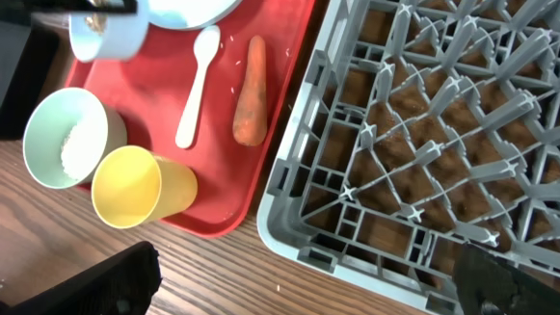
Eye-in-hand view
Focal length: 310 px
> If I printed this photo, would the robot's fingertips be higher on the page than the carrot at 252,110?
No.
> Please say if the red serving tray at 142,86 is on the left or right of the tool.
Left.
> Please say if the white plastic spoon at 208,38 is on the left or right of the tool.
Left.
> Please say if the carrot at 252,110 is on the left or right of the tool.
Left.
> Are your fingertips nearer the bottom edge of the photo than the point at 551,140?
Yes.
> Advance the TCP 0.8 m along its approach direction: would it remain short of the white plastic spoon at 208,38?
No.
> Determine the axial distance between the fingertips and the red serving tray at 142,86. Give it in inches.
~12.8 in.
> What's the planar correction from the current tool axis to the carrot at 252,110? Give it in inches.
2.3 in left / 1.4 in down.
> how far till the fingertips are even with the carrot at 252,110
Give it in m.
~0.245 m.
